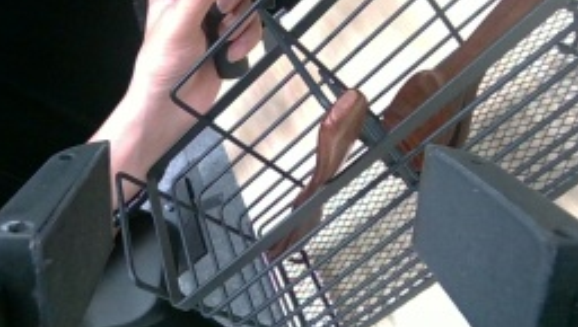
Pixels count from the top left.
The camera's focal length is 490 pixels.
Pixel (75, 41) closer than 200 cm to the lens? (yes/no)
Yes.
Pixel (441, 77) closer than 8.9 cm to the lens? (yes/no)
No.
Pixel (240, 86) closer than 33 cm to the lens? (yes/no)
Yes.
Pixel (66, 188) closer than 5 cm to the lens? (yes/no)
No.
